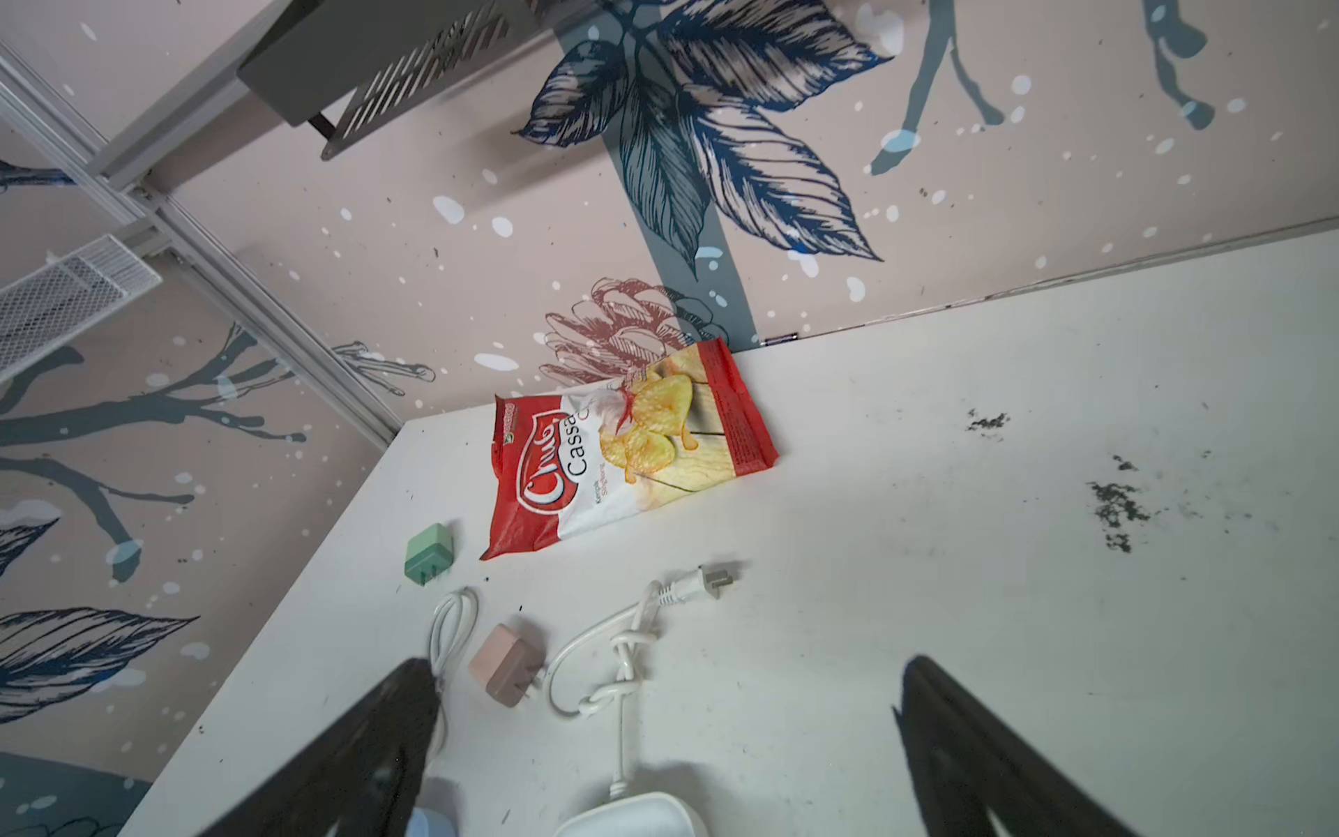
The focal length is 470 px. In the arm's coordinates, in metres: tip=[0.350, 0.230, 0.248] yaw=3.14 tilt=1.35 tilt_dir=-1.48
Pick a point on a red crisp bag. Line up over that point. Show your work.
Red crisp bag: pixel (602, 451)
Going straight down, the gripper lands: below the picture
Error right in the picture ~ -0.141 m
Error up in the picture ~ 0.283 m
Picture right, in the arm's axes = (cos(yaw), sin(yaw)) = (cos(3.14), sin(3.14)) = (-1.000, 0.002)
Picture up, in the arm's axes = (-sin(yaw), cos(yaw)) = (-0.002, -1.000)
Move = error right * picture right + error up * picture up = -0.141 * (-1.000, 0.002) + 0.283 * (-0.002, -1.000) = (0.140, -0.283) m
Target = tip + move = (0.350, 0.230) + (0.140, -0.283) = (0.490, -0.053) m
Length of the move = sqrt(0.140**2 + (-0.283)**2) = 0.316 m
Lined up before the move (within 0.02 m)? 0.316 >= 0.02, so no
